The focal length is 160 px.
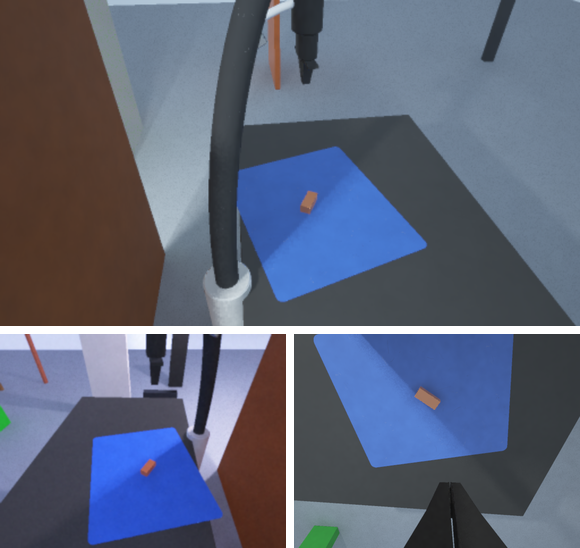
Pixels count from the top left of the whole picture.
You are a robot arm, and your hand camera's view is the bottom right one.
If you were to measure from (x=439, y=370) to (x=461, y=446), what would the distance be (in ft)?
0.684

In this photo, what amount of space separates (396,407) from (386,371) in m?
0.082

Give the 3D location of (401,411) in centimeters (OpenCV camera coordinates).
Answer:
(-8.8, -7.6, 40.4)

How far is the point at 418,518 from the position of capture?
1579 millimetres

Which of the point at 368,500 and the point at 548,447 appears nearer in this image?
the point at 548,447

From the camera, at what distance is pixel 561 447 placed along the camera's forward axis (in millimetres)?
454

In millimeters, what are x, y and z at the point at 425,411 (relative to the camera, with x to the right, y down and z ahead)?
(-30, -74, 404)

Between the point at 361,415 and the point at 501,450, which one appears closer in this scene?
the point at 361,415

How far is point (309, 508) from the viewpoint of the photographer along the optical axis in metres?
1.514

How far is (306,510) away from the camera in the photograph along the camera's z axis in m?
1.531

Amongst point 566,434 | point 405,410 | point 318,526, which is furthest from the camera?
point 318,526

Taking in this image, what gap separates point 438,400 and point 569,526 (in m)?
2.071

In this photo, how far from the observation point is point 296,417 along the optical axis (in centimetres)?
41.6

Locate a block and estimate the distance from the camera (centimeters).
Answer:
(427, 398), 36.7 centimeters

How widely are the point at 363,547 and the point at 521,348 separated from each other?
2.320 m

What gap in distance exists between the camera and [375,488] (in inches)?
21.27

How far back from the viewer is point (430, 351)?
0.339m

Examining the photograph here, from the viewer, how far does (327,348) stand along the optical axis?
0.337 metres
